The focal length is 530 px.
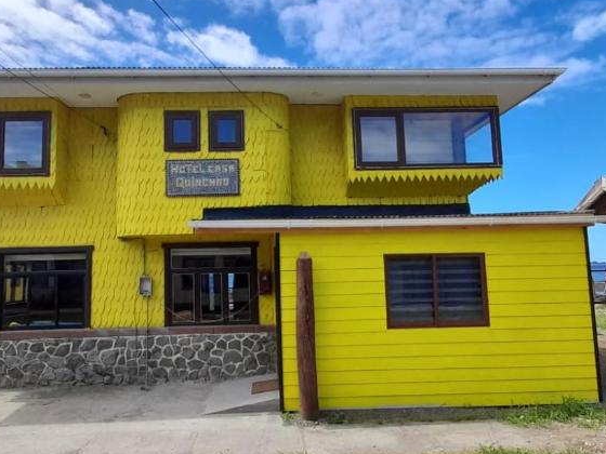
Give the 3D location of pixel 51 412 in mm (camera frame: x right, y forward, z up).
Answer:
(-3913, 8079, -2879)

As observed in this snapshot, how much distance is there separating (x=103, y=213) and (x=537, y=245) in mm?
7738

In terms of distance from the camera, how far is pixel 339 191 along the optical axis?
34.7 ft

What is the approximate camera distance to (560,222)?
25.7 ft

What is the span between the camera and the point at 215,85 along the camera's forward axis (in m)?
9.60

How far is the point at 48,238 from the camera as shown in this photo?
1003cm

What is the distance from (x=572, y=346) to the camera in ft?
25.8

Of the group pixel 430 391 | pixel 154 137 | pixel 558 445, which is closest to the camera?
pixel 558 445

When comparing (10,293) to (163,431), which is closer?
(163,431)

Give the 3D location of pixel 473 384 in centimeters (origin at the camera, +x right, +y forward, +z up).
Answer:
(244, 770, -226)

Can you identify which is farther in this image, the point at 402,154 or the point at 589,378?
the point at 402,154

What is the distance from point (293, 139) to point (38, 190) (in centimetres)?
496

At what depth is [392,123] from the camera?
10.2 m

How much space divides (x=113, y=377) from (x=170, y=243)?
107 inches

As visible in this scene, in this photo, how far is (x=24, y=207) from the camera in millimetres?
10056

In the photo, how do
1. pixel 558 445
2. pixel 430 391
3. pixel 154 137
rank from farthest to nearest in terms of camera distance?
pixel 154 137 → pixel 430 391 → pixel 558 445

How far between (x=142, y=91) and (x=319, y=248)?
4670mm

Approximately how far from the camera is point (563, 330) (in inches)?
310

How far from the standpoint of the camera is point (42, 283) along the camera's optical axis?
33.1 feet

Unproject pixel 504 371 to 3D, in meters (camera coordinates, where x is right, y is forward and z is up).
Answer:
(2.90, 7.73, -2.08)

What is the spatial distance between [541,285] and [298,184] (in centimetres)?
480

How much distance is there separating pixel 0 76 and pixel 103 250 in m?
3.57
